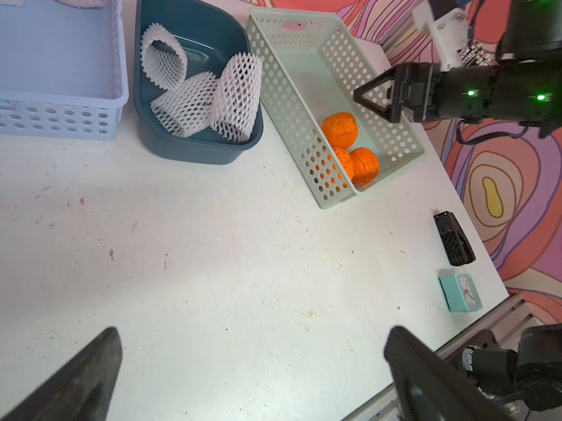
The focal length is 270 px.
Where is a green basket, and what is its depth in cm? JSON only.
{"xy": [315, 64], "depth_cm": 61.2}
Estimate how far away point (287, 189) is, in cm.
43.2
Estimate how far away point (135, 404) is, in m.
0.249
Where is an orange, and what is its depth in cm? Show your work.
Position in the image: (340, 126)
Edge pixels: (333, 114), (350, 146)
Apparent size = √((350 - 333)² + (146 - 114)²) = 36 px
Real size ≈ 6.1 cm
Depth = focal length · real size / apparent size = 270 · 6.1 / 36 = 45.8 cm
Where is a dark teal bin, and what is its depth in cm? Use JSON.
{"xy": [209, 34], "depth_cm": 45.3}
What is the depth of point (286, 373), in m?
0.321
